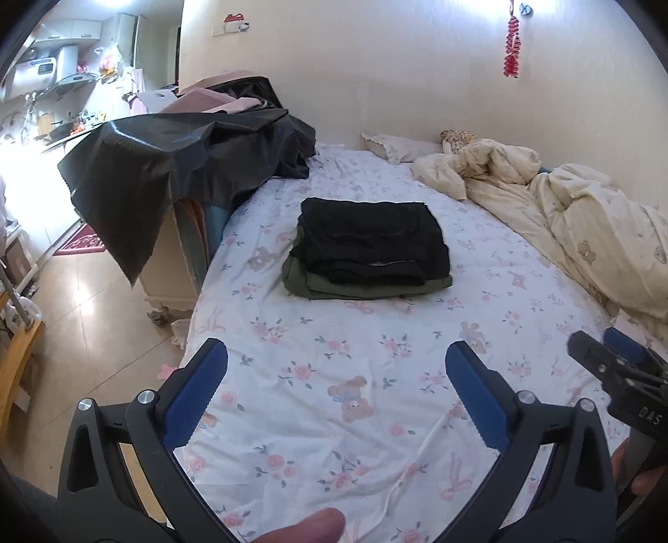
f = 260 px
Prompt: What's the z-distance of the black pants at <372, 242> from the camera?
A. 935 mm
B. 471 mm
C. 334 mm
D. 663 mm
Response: B.

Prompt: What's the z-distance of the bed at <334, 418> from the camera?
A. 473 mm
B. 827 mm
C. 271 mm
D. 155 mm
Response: C.

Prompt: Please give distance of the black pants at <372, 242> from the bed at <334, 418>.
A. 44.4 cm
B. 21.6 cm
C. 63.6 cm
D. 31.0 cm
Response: D.

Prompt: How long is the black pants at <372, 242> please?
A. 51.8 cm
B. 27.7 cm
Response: B.

